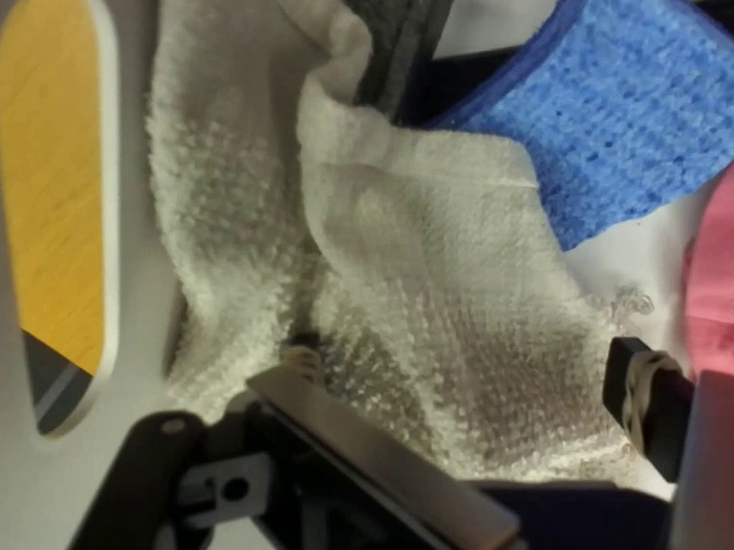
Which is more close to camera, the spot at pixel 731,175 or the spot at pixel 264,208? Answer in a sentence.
Between the spot at pixel 731,175 and the spot at pixel 264,208, the lens is nearest to the spot at pixel 264,208.

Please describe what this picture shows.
The picture shows a crumpled off-white towel on a light surface beneath a robotic gripper, with a textured blue item, a pink item and a long yellow-orange object with a dark end around it.

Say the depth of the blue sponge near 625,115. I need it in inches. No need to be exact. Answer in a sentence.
Relative to the camera, the blue sponge near 625,115 sits at a depth of 6 inches.

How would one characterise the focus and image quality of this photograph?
The image is somewhat soft and grainy, with the gripper in the foreground appearing blurred.

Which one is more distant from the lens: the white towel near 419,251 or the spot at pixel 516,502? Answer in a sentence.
Of the two, the white towel near 419,251 and the spot at pixel 516,502, the farther is the white towel near 419,251.

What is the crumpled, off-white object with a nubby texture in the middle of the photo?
A cloth towel.

